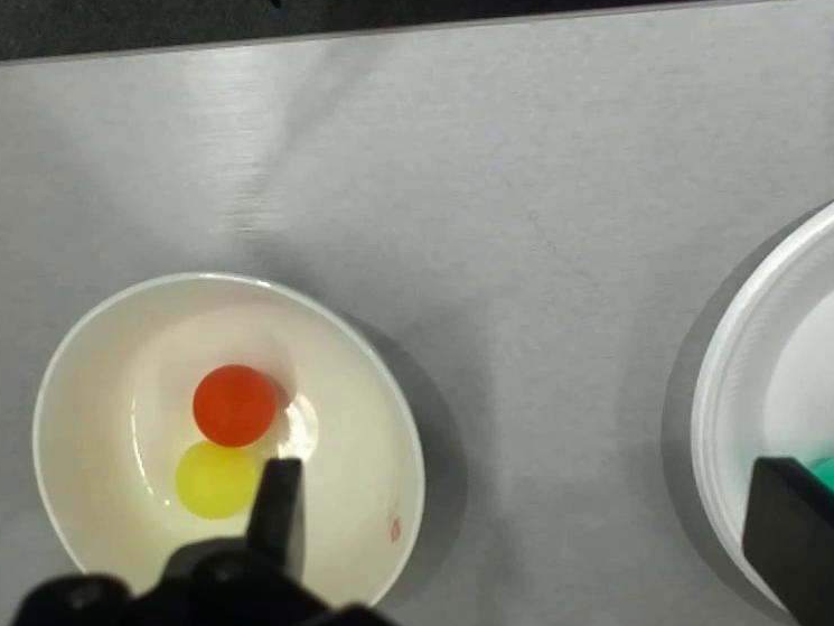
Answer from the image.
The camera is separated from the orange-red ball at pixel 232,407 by 0.39 meters.
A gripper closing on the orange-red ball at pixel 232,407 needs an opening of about 0.04 meters.
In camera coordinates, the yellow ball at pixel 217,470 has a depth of 0.40 meters.
